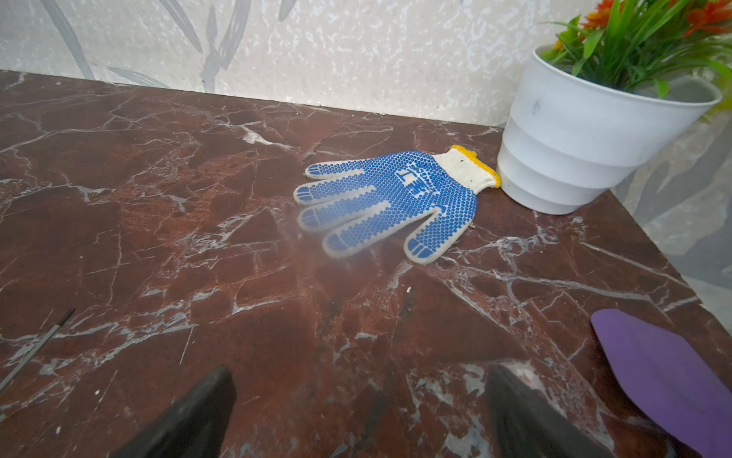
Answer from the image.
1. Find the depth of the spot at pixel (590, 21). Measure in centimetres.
I'd estimate 19.4cm.
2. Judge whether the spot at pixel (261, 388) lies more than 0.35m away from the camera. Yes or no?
No
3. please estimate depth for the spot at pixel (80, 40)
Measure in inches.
15.5in from the camera.
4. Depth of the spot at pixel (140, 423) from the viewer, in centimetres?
13.8cm or so.
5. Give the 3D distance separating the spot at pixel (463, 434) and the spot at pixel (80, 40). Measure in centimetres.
Roughly 66.8cm in a straight line.
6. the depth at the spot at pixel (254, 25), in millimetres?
Around 367mm.
